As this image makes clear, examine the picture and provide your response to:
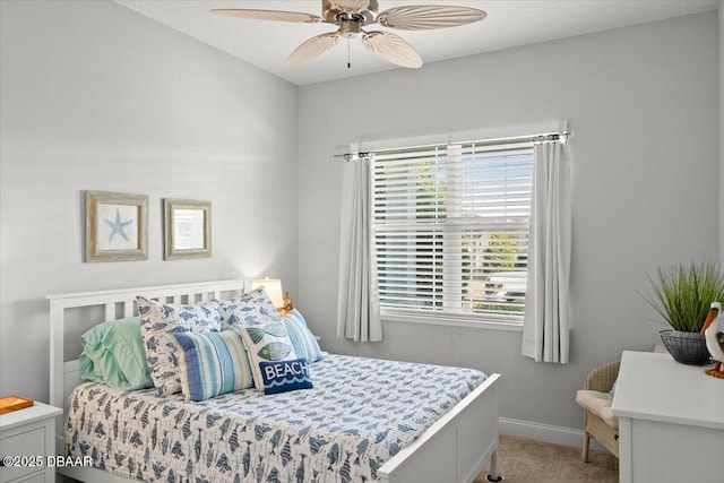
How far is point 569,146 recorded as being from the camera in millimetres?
3658

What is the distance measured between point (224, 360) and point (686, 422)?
2.04 m

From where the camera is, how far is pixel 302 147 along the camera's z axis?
4777mm

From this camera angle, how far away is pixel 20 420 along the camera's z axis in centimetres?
231

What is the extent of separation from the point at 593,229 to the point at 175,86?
2990mm

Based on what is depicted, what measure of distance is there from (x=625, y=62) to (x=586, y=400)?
2.20m

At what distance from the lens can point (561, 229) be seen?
363cm

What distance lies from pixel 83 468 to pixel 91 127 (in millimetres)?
1853

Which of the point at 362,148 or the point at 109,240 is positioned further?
the point at 362,148

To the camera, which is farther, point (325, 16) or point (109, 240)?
point (109, 240)

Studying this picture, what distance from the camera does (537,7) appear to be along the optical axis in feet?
10.6

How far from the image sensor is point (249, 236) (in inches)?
166

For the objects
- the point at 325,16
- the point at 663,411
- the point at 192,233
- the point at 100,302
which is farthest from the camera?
the point at 192,233

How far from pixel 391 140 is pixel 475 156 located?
2.34ft

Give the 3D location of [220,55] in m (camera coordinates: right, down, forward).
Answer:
(-1.06, -1.38, 3.94)

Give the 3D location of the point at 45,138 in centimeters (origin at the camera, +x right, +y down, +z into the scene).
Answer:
(-168, -55, 282)

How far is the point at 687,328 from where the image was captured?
2.13m

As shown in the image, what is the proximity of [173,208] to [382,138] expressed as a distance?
1.77 meters

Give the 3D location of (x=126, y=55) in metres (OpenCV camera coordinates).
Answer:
(-1.45, -1.14, 3.25)

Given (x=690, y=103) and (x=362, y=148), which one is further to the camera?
(x=362, y=148)

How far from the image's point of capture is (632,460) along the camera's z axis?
1.58 meters

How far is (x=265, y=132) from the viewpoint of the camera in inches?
173

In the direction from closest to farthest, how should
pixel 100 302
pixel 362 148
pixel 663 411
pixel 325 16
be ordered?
pixel 663 411
pixel 325 16
pixel 100 302
pixel 362 148
